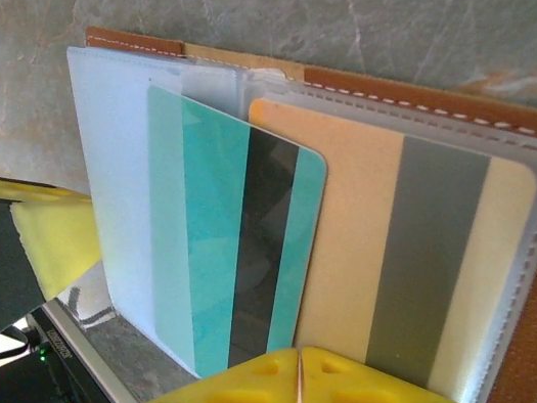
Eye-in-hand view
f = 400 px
Input: Cutting a strip off one side of this photo to lose the teal credit card at (214, 240) but keep the orange card at (418, 251), which side should I cut, right or left?
Output: left
Input: If the picture were gradually cropped from its right side, which of the orange card at (418, 251) or the teal credit card at (214, 240) would survive longer?
Output: the teal credit card
